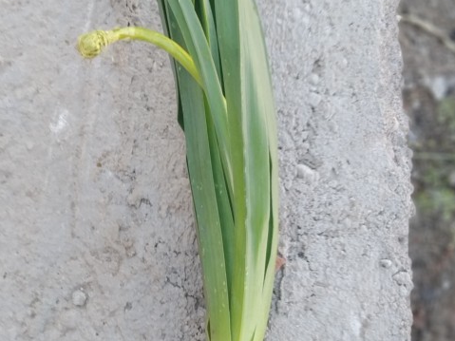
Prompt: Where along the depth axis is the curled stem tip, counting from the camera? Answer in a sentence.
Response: From the lens, the curled stem tip is about 20.1 inches away.

